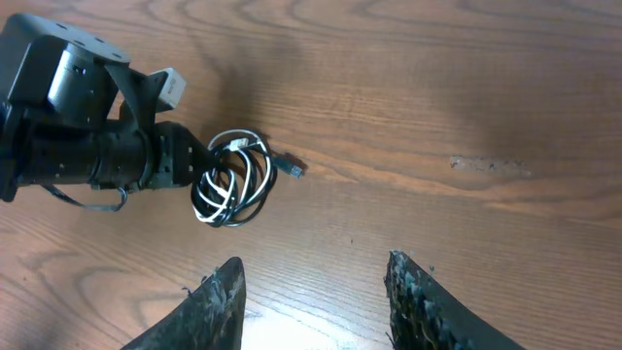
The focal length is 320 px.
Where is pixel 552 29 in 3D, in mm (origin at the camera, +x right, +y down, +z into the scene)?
(290, -170, 371)

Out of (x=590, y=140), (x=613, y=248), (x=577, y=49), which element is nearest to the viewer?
(x=613, y=248)

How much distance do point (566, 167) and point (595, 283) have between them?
116 mm

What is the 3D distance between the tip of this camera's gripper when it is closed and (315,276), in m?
0.292

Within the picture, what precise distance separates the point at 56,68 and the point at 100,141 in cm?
7.1

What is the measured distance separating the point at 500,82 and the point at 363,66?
165 mm

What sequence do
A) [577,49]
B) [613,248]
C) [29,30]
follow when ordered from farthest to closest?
[577,49]
[613,248]
[29,30]

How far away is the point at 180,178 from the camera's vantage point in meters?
0.324

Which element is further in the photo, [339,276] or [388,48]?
[388,48]

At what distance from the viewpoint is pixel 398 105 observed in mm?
397

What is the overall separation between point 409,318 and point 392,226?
298 mm

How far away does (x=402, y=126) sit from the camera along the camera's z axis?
15.31 inches

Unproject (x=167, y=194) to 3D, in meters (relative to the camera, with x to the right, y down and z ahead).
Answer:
(-0.202, 0.031, 0.454)

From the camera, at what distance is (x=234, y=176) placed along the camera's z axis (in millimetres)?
412

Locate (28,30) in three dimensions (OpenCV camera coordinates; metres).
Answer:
(-0.177, -0.091, 0.199)

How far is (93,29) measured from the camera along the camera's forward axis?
23.03 inches

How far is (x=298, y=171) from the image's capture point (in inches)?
15.90

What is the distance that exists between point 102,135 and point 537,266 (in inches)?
17.09

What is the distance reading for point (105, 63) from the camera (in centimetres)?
22.8

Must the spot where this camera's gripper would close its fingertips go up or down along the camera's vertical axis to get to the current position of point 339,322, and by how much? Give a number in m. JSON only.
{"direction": "down", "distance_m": 0.133}

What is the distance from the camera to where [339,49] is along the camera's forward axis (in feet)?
1.440

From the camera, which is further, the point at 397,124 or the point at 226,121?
the point at 226,121

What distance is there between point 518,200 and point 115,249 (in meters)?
0.527

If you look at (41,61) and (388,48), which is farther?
(388,48)

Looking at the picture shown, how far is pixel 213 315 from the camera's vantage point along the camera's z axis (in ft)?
0.224

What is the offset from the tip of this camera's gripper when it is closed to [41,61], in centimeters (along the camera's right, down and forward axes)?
(-17.5, -10.8, 11.1)

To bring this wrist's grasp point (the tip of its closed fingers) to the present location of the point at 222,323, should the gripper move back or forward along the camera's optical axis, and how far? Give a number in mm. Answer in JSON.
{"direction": "back", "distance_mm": 21}
